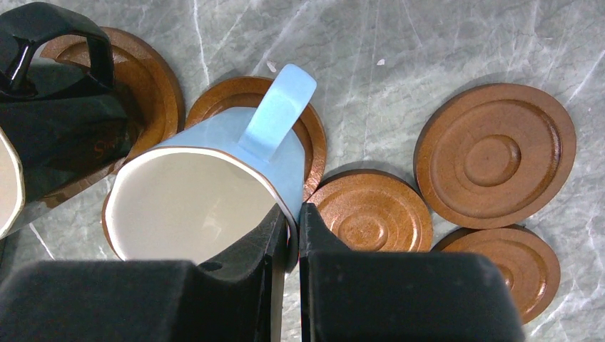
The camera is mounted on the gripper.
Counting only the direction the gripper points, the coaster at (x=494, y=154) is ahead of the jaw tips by 0.07 m.
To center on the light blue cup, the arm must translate left.
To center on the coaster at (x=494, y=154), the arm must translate right.
